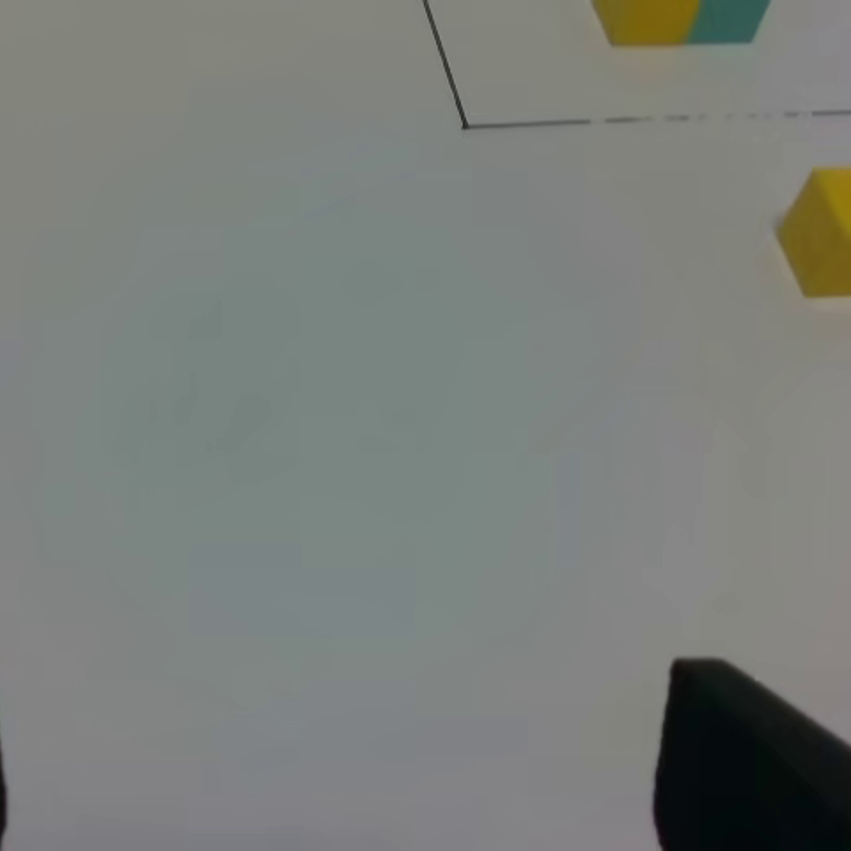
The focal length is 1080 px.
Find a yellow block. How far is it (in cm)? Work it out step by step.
Position in the image: (830, 231)
Edge pixels: (822, 169), (822, 296)
Size in pixels = 296 - 169 = 127 px
Physical size: about 5.2 cm
Distance = focal length * physical size / size in pixels = 1080 * 5.2 / 127 = 44.2 cm
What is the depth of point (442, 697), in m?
0.347
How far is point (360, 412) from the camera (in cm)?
40.8
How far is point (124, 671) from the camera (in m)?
0.347
